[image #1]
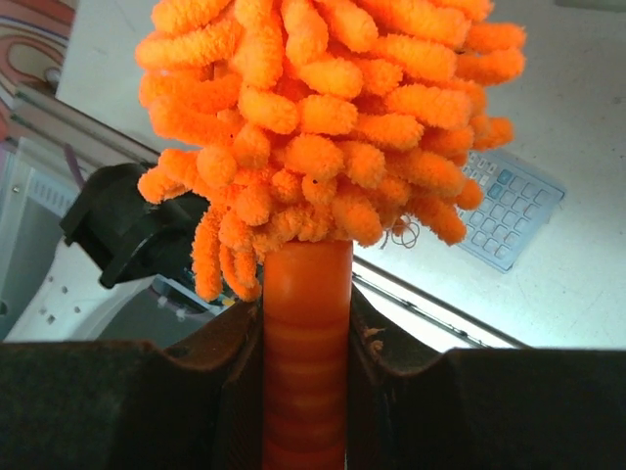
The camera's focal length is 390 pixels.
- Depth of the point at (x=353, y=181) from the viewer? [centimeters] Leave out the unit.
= 9.0
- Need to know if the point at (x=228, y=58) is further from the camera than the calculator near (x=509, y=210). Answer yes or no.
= No
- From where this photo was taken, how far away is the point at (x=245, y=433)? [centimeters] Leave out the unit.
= 9.3
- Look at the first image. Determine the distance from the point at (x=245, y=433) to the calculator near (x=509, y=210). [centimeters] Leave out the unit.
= 29.0
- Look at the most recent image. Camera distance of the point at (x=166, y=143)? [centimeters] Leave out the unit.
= 42.6
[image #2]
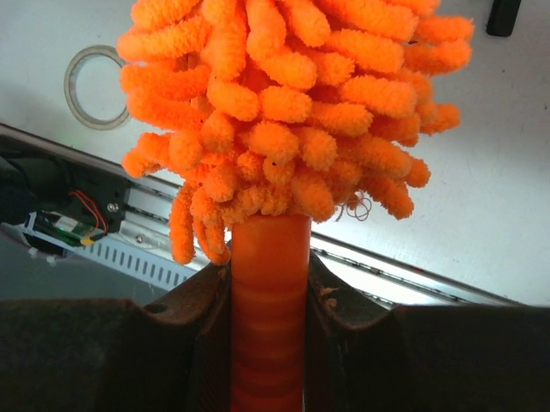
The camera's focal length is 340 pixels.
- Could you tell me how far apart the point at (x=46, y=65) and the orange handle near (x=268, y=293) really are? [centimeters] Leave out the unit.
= 45.2
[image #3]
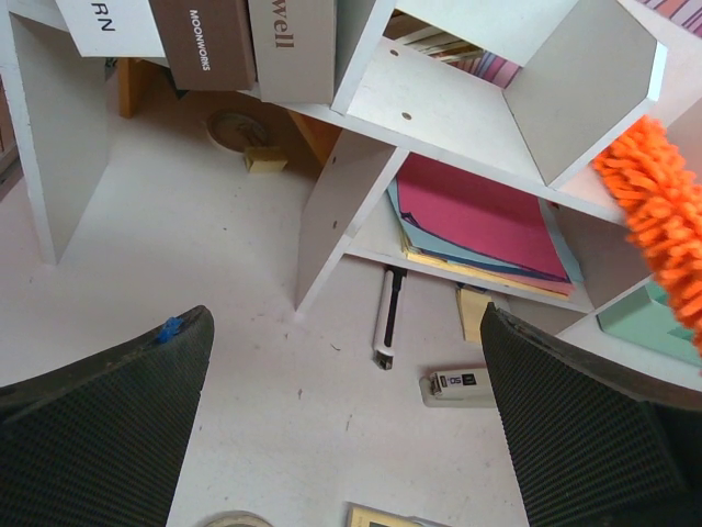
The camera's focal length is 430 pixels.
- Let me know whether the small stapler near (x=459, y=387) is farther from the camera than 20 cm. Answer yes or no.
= Yes
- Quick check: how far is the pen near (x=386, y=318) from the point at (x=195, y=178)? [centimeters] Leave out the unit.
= 29.1
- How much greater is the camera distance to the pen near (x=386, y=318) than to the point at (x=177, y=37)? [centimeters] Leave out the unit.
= 30.4
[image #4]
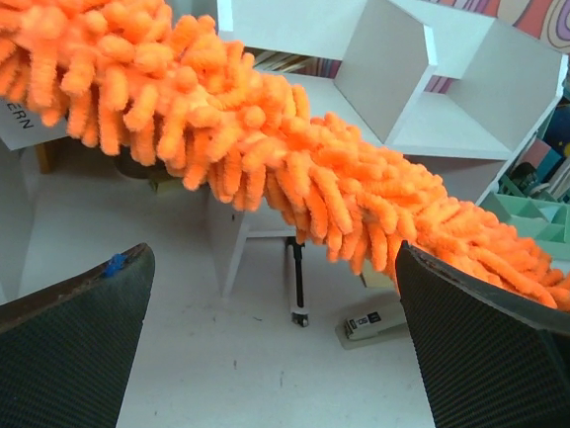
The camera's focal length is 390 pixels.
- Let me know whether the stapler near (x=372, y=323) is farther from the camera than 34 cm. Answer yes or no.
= Yes
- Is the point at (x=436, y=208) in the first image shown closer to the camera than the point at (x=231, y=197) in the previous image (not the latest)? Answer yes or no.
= Yes
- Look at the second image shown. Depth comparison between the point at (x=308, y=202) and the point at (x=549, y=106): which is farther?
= point at (x=549, y=106)
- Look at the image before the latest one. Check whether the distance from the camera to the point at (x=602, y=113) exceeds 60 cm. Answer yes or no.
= No
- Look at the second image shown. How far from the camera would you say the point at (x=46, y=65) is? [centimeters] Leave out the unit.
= 40.5
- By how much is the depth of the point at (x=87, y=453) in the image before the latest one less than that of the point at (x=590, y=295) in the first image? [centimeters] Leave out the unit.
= 23.5
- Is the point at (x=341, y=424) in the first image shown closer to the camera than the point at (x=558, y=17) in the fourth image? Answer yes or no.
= Yes
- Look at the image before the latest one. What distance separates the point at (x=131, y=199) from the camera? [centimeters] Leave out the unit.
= 47.7
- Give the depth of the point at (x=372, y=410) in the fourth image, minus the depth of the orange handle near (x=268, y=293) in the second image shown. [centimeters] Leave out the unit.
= 34.5
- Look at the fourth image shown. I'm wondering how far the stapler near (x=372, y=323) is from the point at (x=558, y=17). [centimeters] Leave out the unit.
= 74.7
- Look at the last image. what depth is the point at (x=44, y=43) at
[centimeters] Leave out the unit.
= 13.2
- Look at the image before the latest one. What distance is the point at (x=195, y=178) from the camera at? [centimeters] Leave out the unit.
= 53.4
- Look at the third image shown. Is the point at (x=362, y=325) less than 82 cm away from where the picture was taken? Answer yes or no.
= Yes
